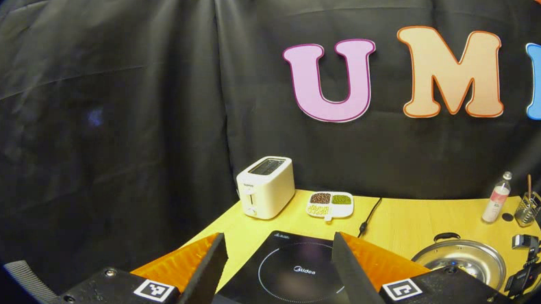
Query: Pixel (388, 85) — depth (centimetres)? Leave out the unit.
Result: 55.1
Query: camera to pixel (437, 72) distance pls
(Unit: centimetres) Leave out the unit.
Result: 44.4
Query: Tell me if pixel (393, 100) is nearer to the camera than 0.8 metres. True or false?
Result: True
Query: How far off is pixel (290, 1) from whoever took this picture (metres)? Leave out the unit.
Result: 0.589
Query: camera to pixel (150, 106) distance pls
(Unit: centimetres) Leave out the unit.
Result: 65.8
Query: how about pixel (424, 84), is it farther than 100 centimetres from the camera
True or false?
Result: False
